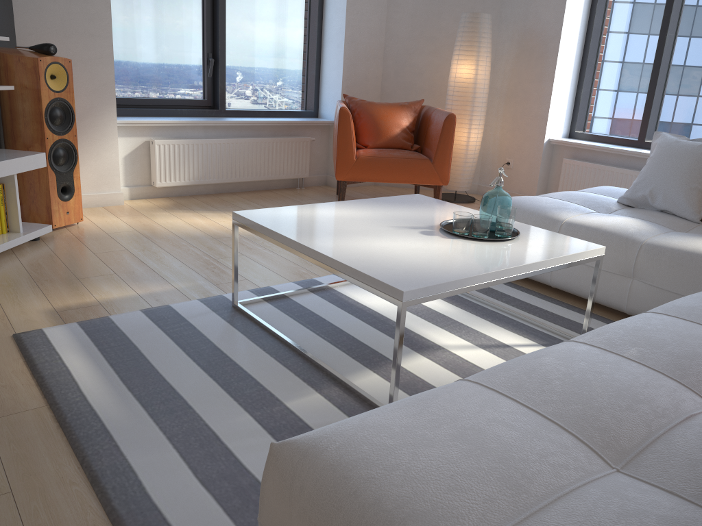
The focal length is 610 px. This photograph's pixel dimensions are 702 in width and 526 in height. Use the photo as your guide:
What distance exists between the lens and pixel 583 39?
5.05 metres

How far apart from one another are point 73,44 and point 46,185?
1055 mm

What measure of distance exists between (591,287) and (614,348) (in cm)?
100

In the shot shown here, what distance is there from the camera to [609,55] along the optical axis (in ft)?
16.6

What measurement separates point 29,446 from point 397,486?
1221 millimetres

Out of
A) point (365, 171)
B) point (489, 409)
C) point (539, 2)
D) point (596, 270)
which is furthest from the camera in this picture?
point (539, 2)

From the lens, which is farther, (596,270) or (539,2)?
(539,2)

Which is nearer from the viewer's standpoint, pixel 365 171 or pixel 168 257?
pixel 168 257

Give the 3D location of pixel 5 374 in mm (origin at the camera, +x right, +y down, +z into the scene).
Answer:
(-1165, 378, 2051)

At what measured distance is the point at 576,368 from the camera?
1400 mm

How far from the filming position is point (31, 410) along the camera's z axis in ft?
6.10

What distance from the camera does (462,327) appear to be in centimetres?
265

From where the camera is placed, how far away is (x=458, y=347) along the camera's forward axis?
8.06 ft

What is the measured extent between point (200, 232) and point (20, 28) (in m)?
1.67

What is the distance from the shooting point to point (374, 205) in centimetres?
290

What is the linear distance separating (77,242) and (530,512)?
323 centimetres

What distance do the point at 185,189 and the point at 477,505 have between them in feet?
14.2

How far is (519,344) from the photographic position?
2.52 metres

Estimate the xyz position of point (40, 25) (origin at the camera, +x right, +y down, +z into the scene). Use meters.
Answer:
(-1.96, -1.50, 3.84)

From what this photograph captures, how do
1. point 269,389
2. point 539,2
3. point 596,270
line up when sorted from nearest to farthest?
point 269,389 < point 596,270 < point 539,2

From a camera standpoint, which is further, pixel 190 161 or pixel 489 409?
pixel 190 161

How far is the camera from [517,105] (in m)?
5.29

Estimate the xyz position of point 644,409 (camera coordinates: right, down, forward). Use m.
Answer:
(0.60, 0.30, 1.25)
